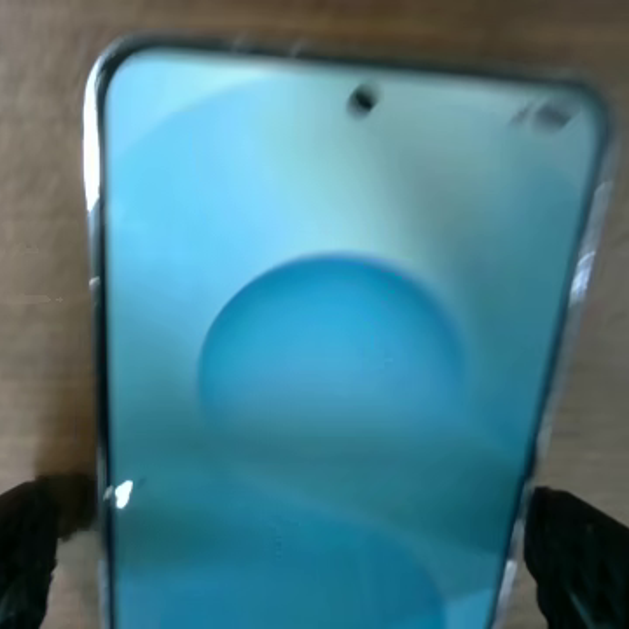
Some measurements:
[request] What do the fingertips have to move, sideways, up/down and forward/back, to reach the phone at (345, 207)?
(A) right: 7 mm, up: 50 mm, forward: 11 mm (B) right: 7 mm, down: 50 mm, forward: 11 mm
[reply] (A) right: 7 mm, up: 50 mm, forward: 11 mm
